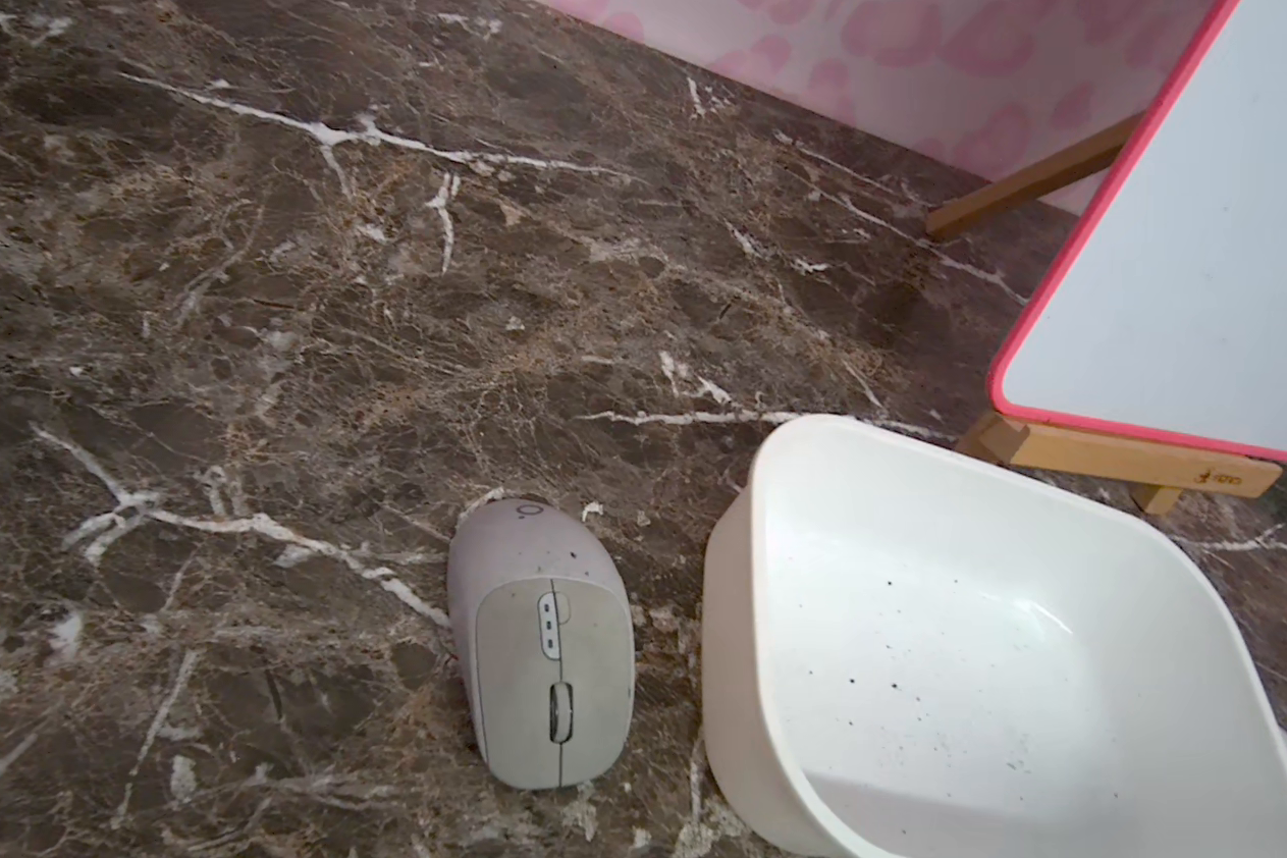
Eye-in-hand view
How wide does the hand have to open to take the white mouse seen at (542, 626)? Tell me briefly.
It measures about 2.4 inches.
